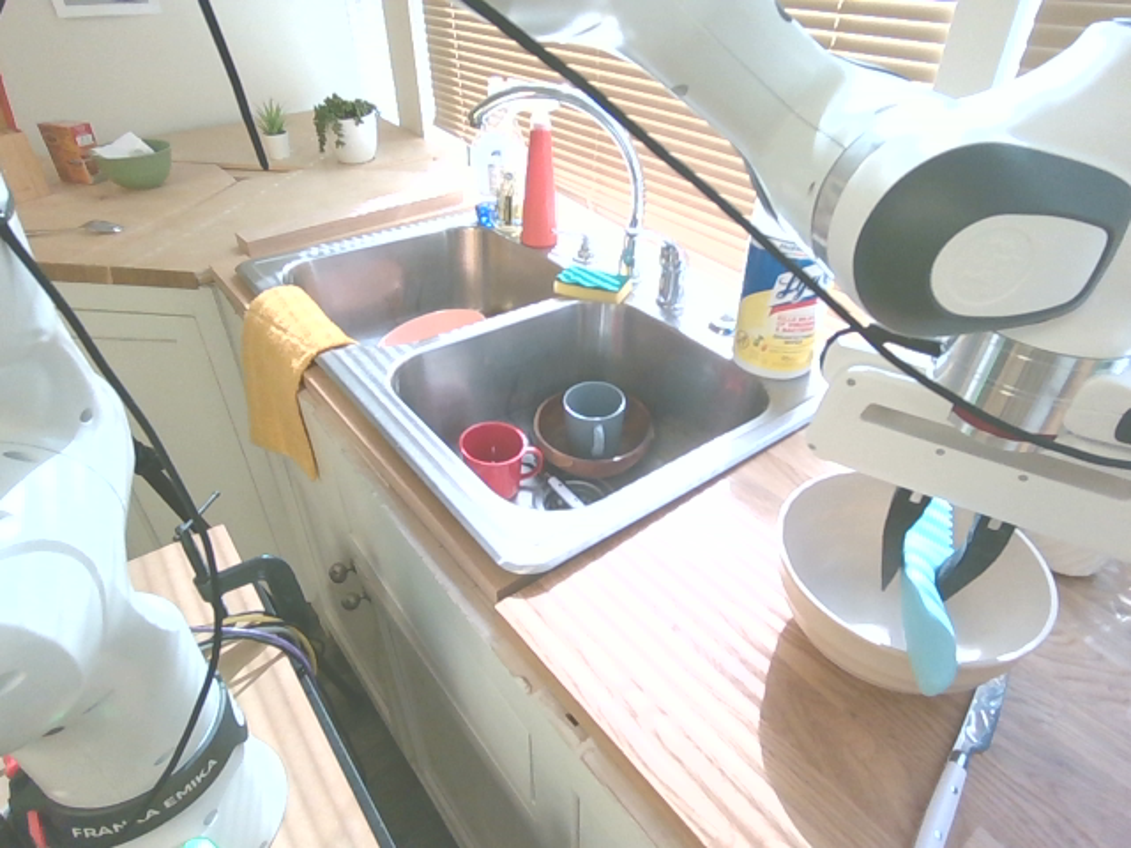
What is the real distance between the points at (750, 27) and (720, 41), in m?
0.016
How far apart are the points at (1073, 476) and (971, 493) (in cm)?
5.1
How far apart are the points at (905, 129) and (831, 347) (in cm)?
15.9
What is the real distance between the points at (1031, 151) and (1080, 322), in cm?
9.7
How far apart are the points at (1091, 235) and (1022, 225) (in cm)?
2.9
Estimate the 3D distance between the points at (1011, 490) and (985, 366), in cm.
9.0
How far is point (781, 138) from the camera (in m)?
0.364
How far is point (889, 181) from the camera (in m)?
0.277
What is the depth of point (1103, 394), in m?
0.327
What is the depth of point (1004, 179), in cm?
26.0
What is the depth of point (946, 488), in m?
0.415
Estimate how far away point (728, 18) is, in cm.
32.4
